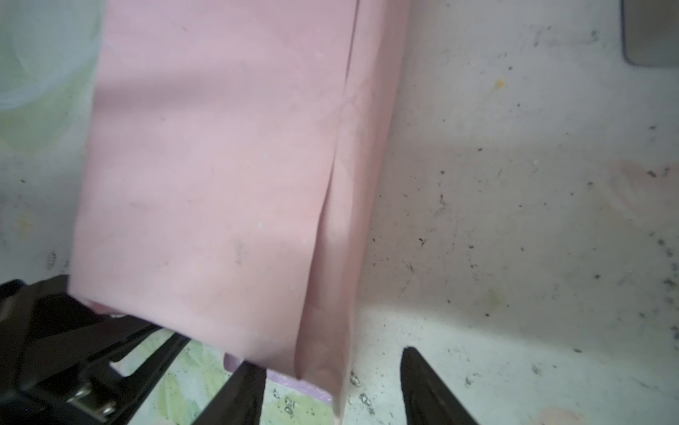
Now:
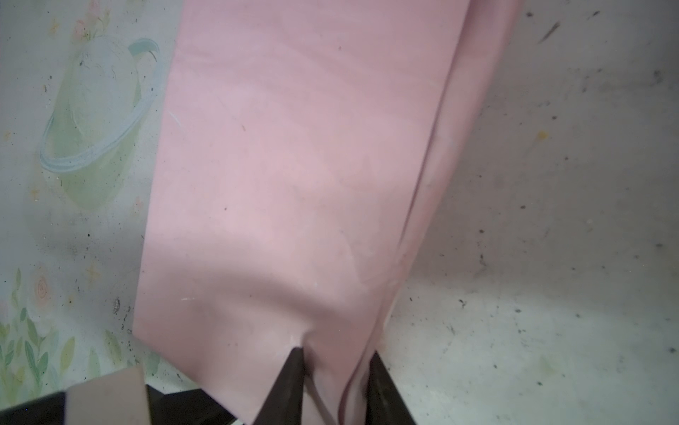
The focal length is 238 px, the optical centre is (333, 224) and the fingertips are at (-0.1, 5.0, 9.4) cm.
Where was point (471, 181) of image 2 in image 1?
[436, 125]
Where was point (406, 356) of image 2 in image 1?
[366, 296]
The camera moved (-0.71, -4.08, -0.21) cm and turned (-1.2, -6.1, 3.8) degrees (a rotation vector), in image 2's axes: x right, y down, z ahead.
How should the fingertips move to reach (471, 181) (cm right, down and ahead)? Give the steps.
Match in image 1: (436, 125)
Lens distortion: small
Corrected for the turn = (436, 125) rotated by (1.2, 6.1, -3.8) degrees = (461, 106)
Parallax in y = 106 - 181 = -75 px
Pixels from centre = 106 - 224 = -118 px
Depth = (focal length * move down - pixels from centre * move ahead) / parallax = (238 * (-4.08) - (-118) * (-0.21)) / (-75) = (-971.04 - 24.78) / (-75) = -995.82 / (-75) = 13.3 cm
Right of the camera = (x - centre x) * depth / focal length = (471 - 333) * 13.3 / 238 = 7.7 cm
Down from the camera = (y - centre y) * depth / focal length = (181 - 224) * 13.3 / 238 = -2.4 cm
From the fingertips = (right, down, depth) - fingertips = (7.7, -2.4, 13.3) - (-0.1, 5.0, 9.4) = (7.8, -7.4, 3.9) cm
Would the fingertips close on that exact spot? no
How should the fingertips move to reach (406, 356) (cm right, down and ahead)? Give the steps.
Match in image 1: (366, 296)
Lens distortion: small
Corrected for the turn = (366, 296) rotated by (1.2, 6.1, -3.8) degrees = (397, 289)
Parallax in y = 289 - 356 = -67 px
Pixels from centre = 289 - 224 = 65 px
Depth = (focal length * move down - pixels from centre * move ahead) / parallax = (238 * (-4.08) - 65 * (-0.21)) / (-67) = (-971.04 - (-13.65)) / (-67) = -957.39 / (-67) = 14.3 cm
Right of the camera ≈ 4.4 cm
Down from the camera ≈ 7.3 cm
From the fingertips = (right, down, depth) - fingertips = (4.4, 7.3, 14.3) - (-0.1, 5.0, 9.4) = (4.5, 2.3, 4.9) cm
Would the fingertips close on that exact spot? no
